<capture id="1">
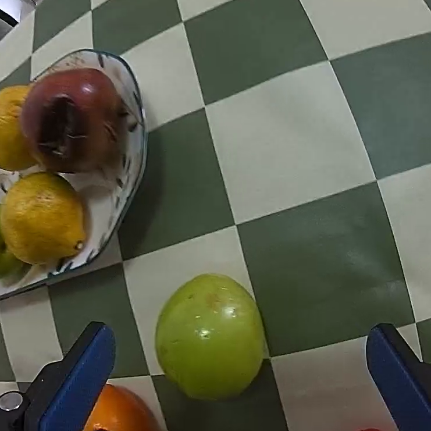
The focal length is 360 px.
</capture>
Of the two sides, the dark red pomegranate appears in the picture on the left.
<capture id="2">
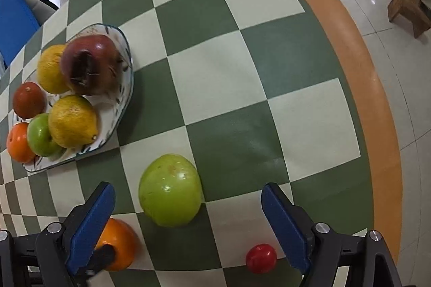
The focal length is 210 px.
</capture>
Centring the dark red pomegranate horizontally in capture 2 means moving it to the right.
